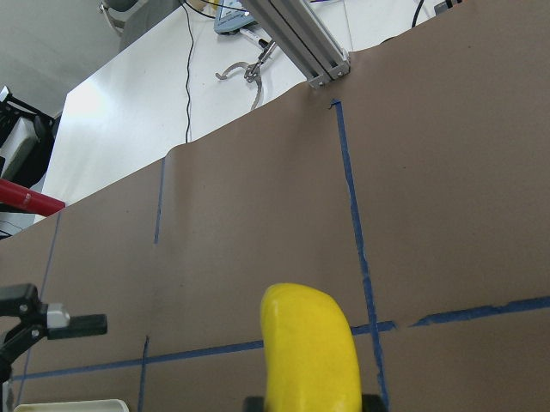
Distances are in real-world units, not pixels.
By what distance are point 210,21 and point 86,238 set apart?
0.68m

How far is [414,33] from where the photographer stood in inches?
22.11

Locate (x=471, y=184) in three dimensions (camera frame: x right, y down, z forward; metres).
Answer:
(0.217, -0.022, 0.442)

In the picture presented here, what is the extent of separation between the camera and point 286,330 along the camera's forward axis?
5.95 inches

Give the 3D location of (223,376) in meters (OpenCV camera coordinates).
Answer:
(-0.072, 0.236, 0.545)

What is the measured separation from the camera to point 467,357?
38.6 cm

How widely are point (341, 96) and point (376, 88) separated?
2.18 inches

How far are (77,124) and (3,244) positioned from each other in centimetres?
48.7

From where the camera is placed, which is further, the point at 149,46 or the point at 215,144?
the point at 149,46

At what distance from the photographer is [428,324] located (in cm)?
41.7

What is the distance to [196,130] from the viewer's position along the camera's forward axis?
97.1cm

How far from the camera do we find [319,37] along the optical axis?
54.2 centimetres

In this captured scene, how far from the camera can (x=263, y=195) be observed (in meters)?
0.62

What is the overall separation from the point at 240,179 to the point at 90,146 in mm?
842

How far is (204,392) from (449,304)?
0.35 m

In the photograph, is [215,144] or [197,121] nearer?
[215,144]

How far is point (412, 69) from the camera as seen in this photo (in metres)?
0.54

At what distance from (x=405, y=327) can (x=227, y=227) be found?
12.66 inches

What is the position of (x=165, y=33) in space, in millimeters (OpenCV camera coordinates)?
(-353, -546, 1268)

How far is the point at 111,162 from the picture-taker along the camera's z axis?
117.0 centimetres

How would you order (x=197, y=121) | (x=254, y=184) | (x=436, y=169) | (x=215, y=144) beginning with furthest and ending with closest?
(x=197, y=121) → (x=215, y=144) → (x=254, y=184) → (x=436, y=169)

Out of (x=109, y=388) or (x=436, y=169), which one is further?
(x=109, y=388)

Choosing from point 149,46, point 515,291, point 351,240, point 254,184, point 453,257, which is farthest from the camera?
point 149,46
